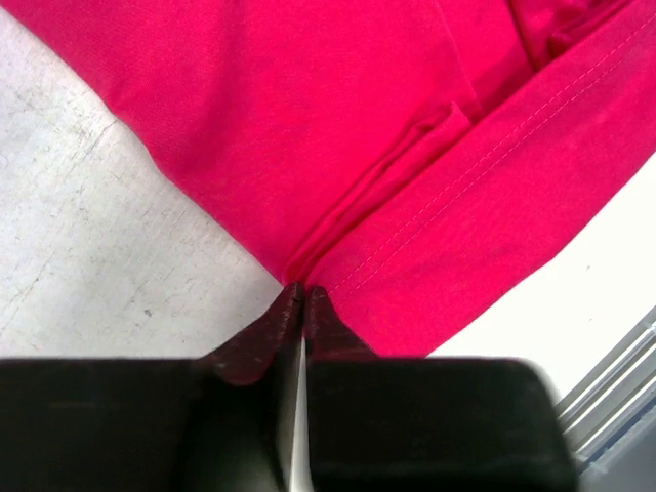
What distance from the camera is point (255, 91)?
13.5 centimetres

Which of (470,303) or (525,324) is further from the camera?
(525,324)

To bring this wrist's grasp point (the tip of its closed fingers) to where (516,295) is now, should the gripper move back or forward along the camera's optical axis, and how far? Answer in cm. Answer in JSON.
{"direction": "forward", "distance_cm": 6.0}

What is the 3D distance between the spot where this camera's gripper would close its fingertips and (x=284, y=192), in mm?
39

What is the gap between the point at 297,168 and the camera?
149mm

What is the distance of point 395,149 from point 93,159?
10.7 cm

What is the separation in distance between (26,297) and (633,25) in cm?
24.7

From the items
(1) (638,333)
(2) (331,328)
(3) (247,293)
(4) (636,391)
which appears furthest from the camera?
(4) (636,391)

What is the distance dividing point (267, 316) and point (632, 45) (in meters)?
0.171

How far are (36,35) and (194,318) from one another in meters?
0.108

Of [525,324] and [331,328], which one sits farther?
[525,324]

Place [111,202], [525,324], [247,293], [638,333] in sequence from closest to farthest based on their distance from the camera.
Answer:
[111,202]
[247,293]
[525,324]
[638,333]

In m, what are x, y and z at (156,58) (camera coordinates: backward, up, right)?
(-0.122, 0.059, -0.050)

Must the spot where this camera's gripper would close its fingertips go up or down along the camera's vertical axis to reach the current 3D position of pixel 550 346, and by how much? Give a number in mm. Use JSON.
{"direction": "down", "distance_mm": 40}

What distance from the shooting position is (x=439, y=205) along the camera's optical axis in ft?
0.511

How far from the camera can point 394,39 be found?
13.8cm

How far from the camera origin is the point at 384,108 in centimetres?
14.9

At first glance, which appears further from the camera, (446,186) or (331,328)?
(446,186)

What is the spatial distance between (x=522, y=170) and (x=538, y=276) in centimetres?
7.5

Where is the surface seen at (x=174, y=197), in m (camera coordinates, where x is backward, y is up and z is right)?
(-0.145, 0.019, -0.052)

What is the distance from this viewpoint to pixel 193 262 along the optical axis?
0.156m

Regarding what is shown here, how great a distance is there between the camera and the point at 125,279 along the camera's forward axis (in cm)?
15.2

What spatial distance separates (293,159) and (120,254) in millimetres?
73

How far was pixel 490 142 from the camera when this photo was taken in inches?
5.98

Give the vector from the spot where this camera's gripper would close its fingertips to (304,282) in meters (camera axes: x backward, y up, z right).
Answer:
(-0.010, 0.004, -0.001)

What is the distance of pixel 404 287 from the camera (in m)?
0.166

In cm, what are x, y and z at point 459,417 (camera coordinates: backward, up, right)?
(-3.2, -1.3, 1.1)
